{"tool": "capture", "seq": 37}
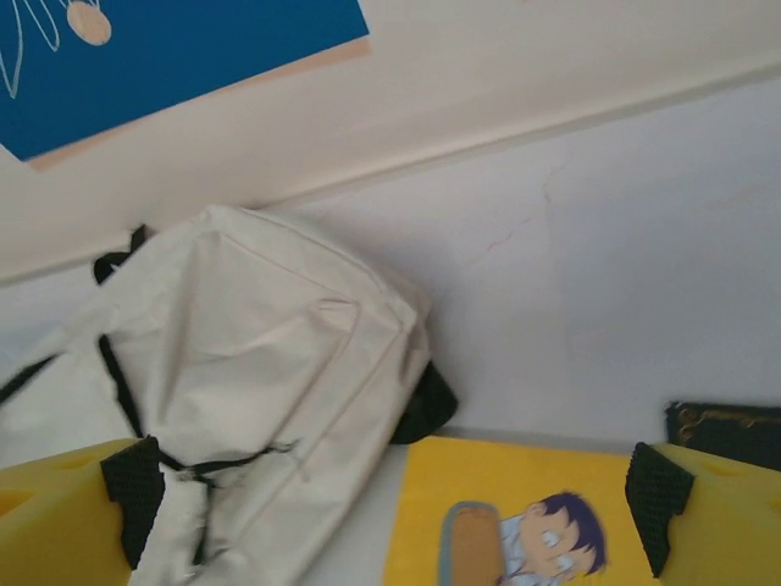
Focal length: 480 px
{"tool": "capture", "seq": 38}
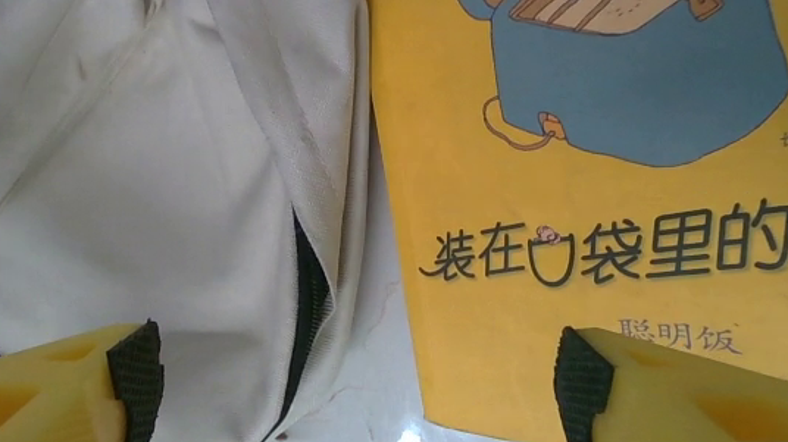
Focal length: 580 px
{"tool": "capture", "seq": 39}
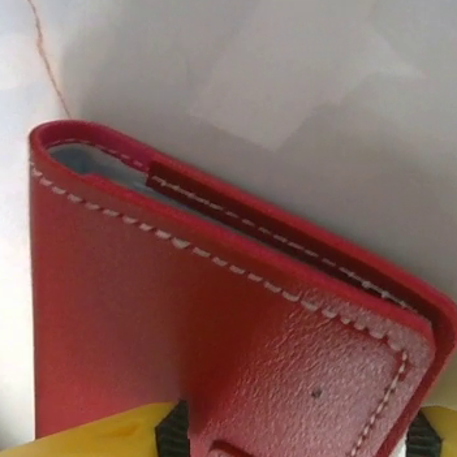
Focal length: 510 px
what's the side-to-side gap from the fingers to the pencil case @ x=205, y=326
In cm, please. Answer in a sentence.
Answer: The sideways correction needed to align the end effector with the pencil case @ x=205, y=326 is 1.5 centimeters to the left.
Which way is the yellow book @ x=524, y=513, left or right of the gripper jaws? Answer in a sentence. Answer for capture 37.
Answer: In the photo, the yellow book @ x=524, y=513 is found to the right of the gripper.
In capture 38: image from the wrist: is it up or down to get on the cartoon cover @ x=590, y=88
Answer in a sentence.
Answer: In the camera picture, the jaws need to travel toward the cartoon cover @ x=590, y=88 by going up.
